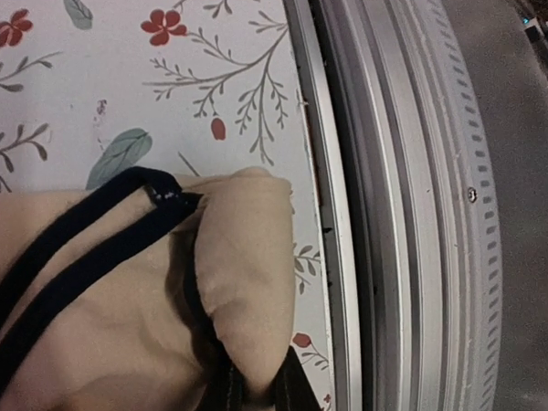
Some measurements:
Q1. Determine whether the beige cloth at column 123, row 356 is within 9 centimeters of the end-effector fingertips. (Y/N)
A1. Y.

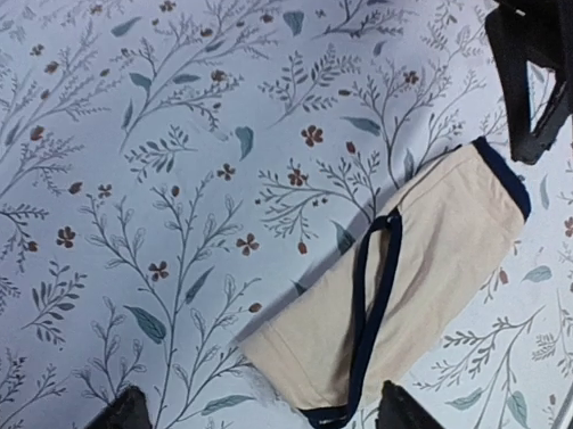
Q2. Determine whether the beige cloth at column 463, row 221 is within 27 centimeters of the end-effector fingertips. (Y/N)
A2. Y.

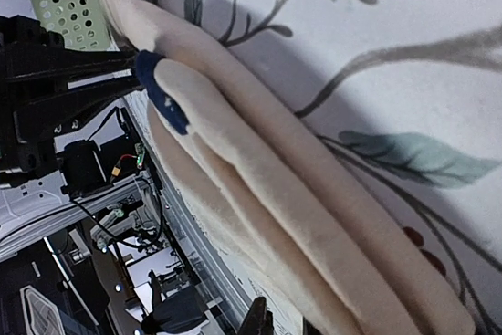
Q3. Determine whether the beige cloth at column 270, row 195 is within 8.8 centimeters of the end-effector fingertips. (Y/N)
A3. Y.

